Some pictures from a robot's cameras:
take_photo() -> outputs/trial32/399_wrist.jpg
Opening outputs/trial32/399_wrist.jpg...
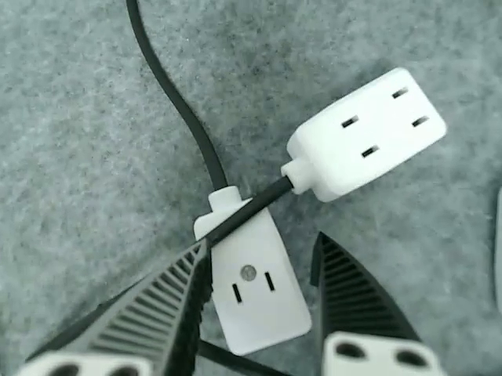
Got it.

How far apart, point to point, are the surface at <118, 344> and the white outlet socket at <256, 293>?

I get 63mm.

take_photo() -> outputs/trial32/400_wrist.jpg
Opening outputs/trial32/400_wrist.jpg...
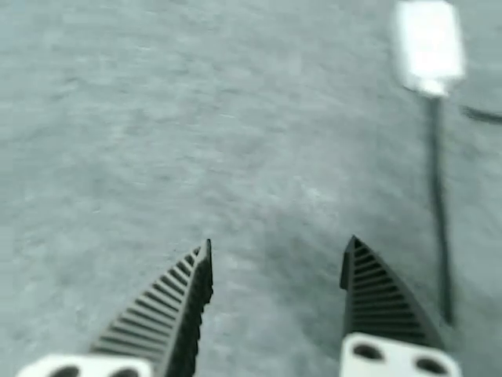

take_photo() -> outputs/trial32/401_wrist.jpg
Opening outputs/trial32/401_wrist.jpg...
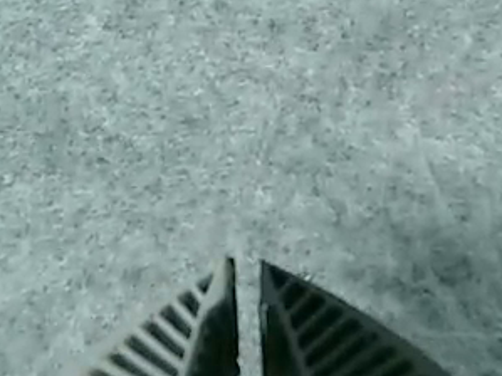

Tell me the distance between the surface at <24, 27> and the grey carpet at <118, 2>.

They're about 23mm apart.

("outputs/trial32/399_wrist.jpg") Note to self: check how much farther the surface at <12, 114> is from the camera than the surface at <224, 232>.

Estimated 47mm.

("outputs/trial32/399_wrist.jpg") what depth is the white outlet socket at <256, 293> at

133mm.

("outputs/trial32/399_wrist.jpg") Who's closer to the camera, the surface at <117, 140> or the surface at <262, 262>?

That would be the surface at <262, 262>.

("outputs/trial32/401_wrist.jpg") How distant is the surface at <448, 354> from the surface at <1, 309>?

About 93mm.

